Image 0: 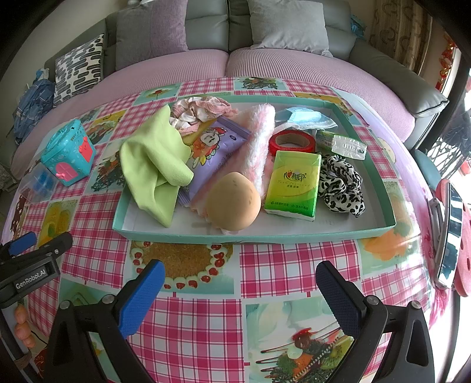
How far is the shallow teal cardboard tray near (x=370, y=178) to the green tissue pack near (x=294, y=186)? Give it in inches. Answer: 4.9 inches
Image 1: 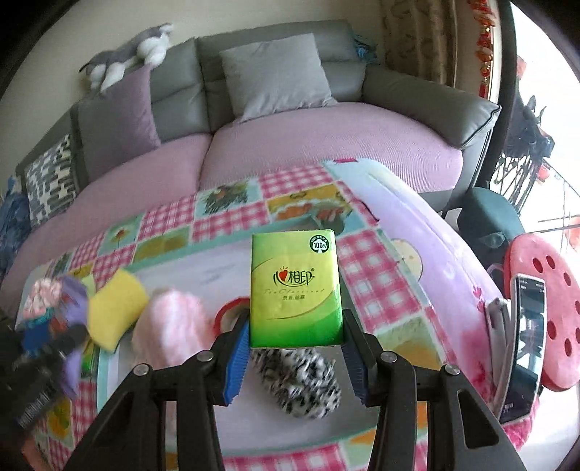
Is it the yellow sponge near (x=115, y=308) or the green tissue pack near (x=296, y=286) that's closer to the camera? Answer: the green tissue pack
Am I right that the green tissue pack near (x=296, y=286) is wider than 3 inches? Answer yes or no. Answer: no
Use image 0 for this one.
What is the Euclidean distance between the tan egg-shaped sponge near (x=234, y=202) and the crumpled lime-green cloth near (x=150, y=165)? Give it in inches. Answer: 3.5 inches
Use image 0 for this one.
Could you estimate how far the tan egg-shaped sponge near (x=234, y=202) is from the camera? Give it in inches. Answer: 6.2 inches
